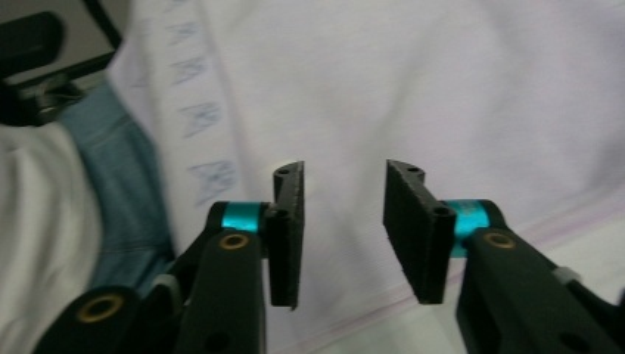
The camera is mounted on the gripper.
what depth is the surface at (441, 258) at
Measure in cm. 7
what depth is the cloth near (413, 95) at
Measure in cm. 20
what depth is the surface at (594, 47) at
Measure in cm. 20
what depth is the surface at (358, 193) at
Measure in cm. 17
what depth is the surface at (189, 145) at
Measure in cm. 20
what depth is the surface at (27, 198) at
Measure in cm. 25
